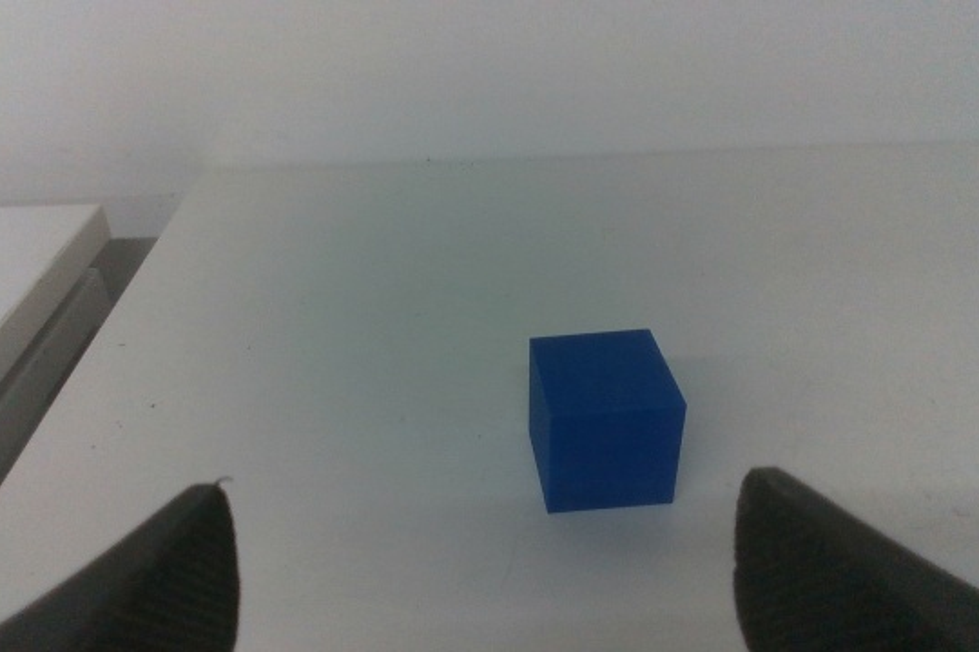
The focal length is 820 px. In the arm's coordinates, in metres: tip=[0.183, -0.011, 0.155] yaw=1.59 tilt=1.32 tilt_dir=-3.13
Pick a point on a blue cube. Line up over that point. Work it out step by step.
Blue cube: at (604, 417)
Spot straight below the gripper: below the picture
Offset right in the picture ~ 0.049 m
Offset up in the picture ~ 0.138 m
Picture right, in the arm's axes = (cos(yaw), sin(yaw)) = (cos(1.59), sin(1.59)) = (-0.019, 1.000)
Picture up, in the arm's axes = (-sin(yaw), cos(yaw)) = (-1.000, -0.019)
Move = offset right * picture right + offset up * picture up = 0.049 * (-0.019, 1.000) + 0.138 * (-1.000, -0.019) = (-0.139, 0.046) m
New position = tip + move = (0.183, -0.011) + (-0.139, 0.046) = (0.044, 0.035) m
Distance to move = sqrt((-0.139)**2 + 0.046**2) = 0.146 m
Lined up before moving (within 0.02 m)? 0.146 >= 0.02, so no
